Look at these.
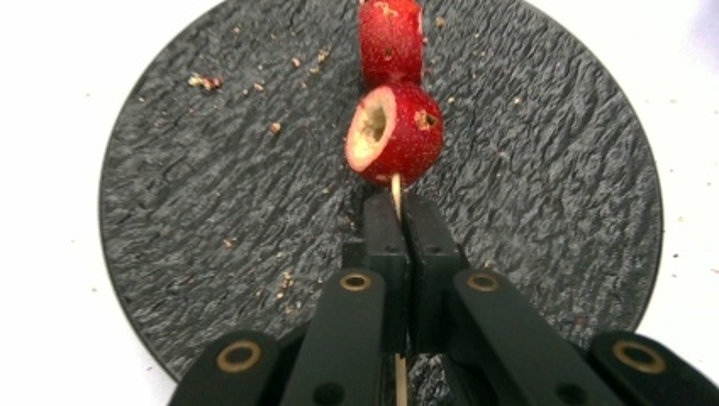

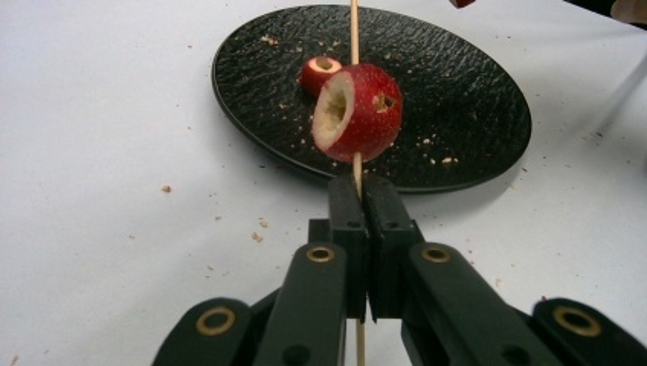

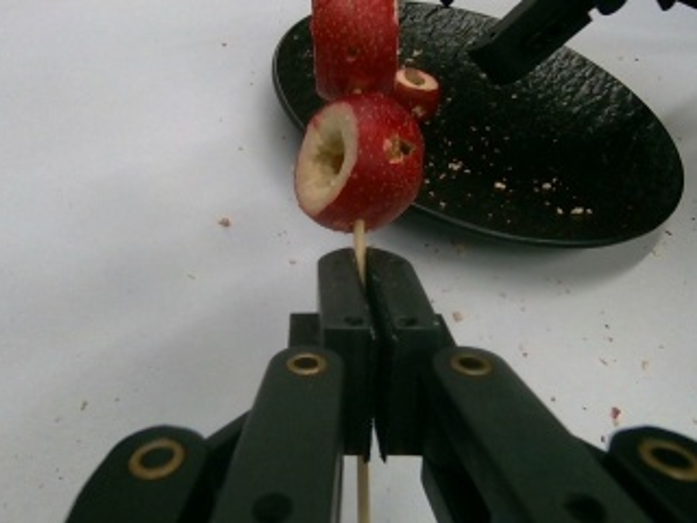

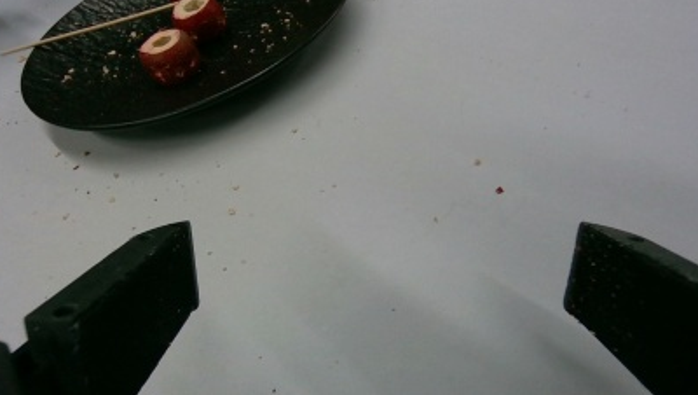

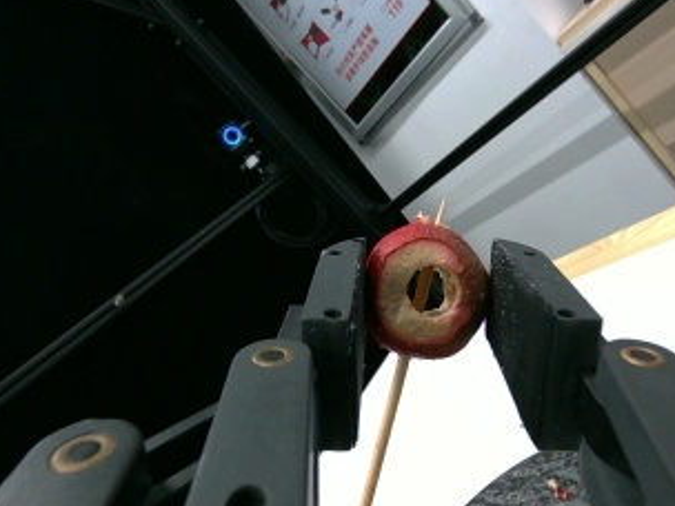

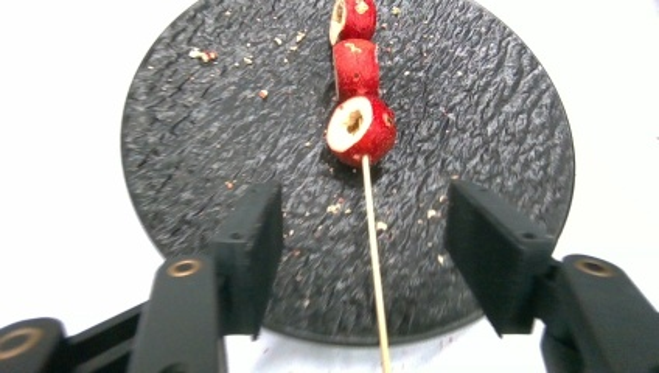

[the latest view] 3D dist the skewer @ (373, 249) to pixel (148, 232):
87 mm
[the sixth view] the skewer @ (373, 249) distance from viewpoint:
135 mm
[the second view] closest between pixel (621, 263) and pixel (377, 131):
pixel (377, 131)
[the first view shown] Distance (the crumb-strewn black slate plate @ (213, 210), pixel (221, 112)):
45 mm
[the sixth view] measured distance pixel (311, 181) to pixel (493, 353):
106 mm
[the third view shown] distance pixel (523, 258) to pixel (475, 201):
32 mm
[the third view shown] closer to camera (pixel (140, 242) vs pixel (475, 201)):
pixel (140, 242)
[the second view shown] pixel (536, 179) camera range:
206 mm
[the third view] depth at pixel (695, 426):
172 mm
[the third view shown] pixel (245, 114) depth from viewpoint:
234 mm
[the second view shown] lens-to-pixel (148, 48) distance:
250 mm
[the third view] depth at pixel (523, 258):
209 mm
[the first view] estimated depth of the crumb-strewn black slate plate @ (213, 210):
139 mm
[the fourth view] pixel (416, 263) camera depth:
131 mm
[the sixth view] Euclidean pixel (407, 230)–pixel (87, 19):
221 mm
